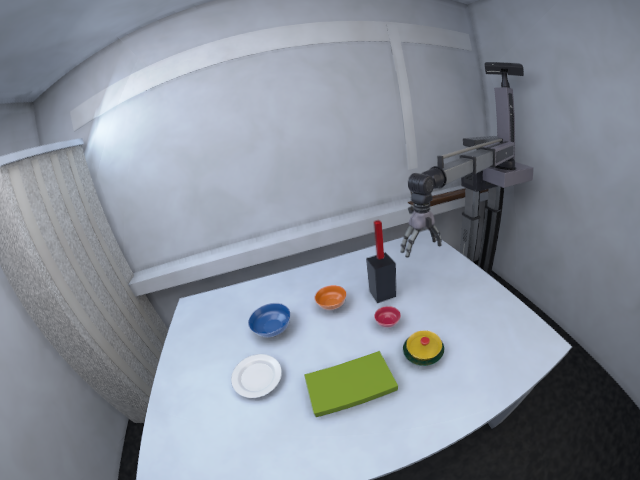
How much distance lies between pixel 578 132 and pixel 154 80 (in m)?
2.54

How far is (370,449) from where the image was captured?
1.613 feet

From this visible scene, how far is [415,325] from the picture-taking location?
854mm

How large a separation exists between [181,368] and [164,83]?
1.48 meters

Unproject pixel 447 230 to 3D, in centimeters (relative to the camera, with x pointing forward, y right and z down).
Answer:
(193.2, 108.2, -8.1)

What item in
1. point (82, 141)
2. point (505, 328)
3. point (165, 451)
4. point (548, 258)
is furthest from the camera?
point (548, 258)

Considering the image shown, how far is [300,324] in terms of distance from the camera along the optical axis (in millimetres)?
980

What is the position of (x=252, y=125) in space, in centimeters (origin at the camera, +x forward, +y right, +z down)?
(129.0, -38.6, -65.4)

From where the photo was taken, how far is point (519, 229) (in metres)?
1.57

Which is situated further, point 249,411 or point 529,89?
point 529,89

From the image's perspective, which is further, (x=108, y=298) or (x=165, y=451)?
(x=108, y=298)

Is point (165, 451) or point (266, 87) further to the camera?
point (266, 87)

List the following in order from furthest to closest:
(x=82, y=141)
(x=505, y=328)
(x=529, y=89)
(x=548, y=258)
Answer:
(x=548, y=258)
(x=529, y=89)
(x=82, y=141)
(x=505, y=328)

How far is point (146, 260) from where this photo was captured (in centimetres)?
145.9

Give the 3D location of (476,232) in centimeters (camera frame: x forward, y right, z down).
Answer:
(151.2, 109.5, -5.2)

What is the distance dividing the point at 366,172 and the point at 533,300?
5.763ft

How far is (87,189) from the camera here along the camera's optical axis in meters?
1.04

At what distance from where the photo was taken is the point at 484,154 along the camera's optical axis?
0.93 metres

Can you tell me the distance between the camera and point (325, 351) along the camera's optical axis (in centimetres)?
83.7

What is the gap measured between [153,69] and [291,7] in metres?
0.88

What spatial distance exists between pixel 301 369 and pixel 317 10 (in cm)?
183.5

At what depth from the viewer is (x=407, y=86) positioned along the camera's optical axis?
135.6cm

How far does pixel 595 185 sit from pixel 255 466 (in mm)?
2083
